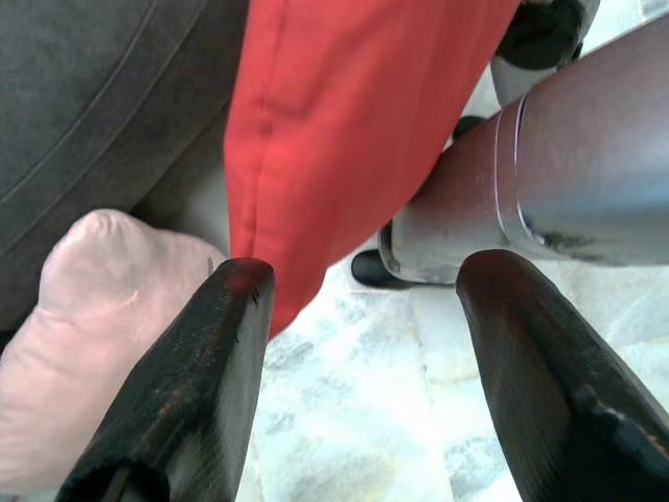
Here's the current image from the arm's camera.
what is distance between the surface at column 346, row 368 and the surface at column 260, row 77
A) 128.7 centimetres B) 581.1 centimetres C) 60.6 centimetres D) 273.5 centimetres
C) 60.6 centimetres
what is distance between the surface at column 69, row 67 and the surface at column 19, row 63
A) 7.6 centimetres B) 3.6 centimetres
B) 3.6 centimetres
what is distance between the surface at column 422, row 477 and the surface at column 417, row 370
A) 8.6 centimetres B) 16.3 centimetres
B) 16.3 centimetres
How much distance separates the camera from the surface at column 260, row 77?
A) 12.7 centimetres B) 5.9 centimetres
A) 12.7 centimetres
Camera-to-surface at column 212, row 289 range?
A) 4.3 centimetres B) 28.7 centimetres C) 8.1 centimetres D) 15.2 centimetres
C) 8.1 centimetres
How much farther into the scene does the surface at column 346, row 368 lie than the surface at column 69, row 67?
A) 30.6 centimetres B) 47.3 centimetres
A) 30.6 centimetres
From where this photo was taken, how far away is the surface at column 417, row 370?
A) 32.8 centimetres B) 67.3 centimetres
B) 67.3 centimetres
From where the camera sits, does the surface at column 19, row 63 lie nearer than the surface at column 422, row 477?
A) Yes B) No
A) Yes
